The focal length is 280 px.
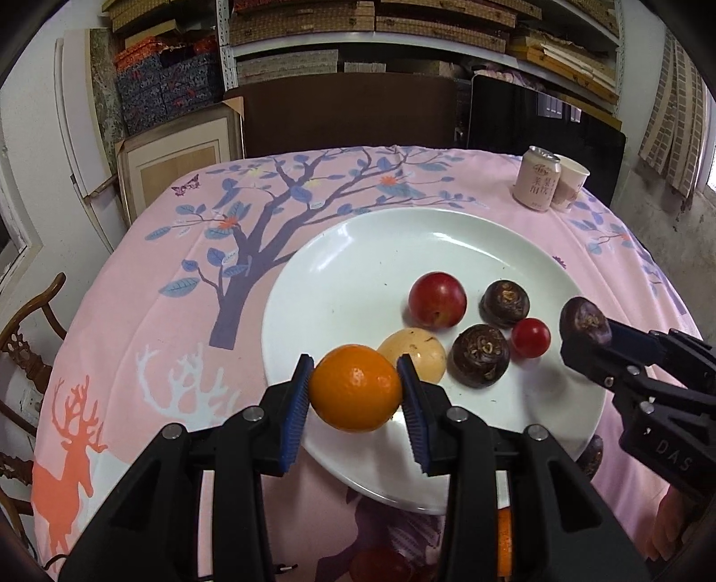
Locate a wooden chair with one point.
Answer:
(27, 340)

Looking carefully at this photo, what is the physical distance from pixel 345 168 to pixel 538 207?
0.310 meters

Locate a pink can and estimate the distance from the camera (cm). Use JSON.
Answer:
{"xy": [537, 183], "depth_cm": 31.2}

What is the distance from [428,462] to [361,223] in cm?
21.6

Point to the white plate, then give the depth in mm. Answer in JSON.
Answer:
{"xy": [403, 241], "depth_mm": 254}

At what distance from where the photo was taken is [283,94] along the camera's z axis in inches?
31.09

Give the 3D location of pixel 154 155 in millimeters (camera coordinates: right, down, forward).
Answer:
(-833, -582, 810)

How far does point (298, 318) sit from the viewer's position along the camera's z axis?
0.617 ft

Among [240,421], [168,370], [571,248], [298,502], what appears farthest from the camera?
[571,248]

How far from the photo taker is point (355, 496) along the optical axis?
0.416 feet

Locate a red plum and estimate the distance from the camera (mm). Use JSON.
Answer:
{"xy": [437, 300], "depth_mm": 173}

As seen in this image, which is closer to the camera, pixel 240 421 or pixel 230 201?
pixel 240 421

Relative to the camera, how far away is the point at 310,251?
8.59 inches

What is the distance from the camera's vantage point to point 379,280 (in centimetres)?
22.9

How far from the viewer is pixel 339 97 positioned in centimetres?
81.9

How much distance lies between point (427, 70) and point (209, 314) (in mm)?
1154

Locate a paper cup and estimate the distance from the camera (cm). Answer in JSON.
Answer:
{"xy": [571, 181], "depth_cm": 30.3}

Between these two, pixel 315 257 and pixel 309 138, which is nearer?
pixel 315 257

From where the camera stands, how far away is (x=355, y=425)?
9.5 centimetres

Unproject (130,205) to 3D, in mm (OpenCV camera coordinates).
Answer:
(-1024, -410, 901)

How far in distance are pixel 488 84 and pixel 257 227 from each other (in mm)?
996

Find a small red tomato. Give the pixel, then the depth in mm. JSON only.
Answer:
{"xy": [530, 338], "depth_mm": 159}

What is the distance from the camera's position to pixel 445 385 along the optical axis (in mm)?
165
